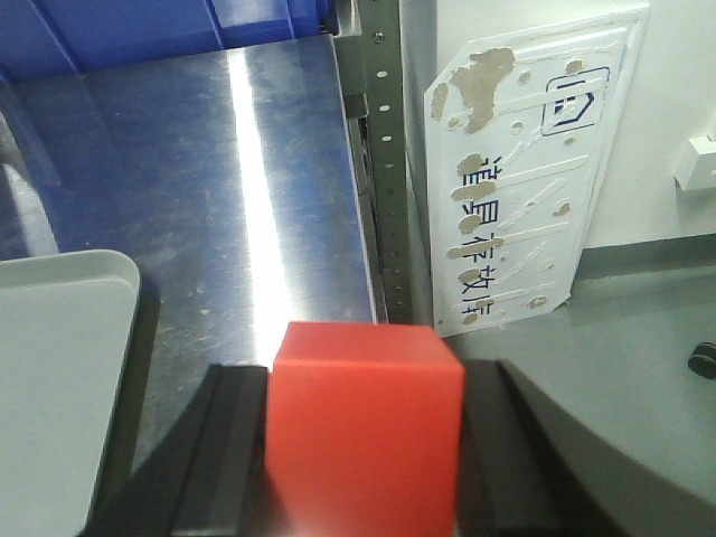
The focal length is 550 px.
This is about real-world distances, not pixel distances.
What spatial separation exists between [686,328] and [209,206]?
3.544ft

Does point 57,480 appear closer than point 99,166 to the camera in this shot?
Yes

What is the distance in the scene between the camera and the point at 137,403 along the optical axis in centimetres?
28.9

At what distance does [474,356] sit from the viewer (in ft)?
3.861

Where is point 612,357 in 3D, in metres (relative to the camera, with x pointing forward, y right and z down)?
(1.107, 0.509, 0.216)

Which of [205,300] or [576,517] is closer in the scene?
[576,517]

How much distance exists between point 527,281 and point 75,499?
967mm

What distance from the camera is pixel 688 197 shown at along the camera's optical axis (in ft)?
3.414

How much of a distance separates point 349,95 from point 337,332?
1.632 feet

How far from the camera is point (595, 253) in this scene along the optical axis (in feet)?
3.754

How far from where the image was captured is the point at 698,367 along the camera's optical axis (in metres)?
1.055

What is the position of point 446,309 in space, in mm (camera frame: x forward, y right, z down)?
(1118, 184, 122)

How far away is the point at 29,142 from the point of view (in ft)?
1.486

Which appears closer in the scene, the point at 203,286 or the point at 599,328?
the point at 203,286

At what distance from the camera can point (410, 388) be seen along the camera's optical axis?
0.294ft

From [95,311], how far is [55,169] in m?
0.160

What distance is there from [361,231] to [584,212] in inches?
30.16

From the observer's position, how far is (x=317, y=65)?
0.478 m

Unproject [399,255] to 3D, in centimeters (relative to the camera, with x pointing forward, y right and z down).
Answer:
(95.6, 7.7, 1.2)

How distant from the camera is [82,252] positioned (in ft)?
1.094

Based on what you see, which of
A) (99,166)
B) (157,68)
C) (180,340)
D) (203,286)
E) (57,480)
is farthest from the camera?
(157,68)

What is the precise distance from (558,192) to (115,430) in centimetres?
84.4

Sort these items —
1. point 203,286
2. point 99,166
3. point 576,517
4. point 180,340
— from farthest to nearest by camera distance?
point 99,166 > point 203,286 > point 180,340 > point 576,517
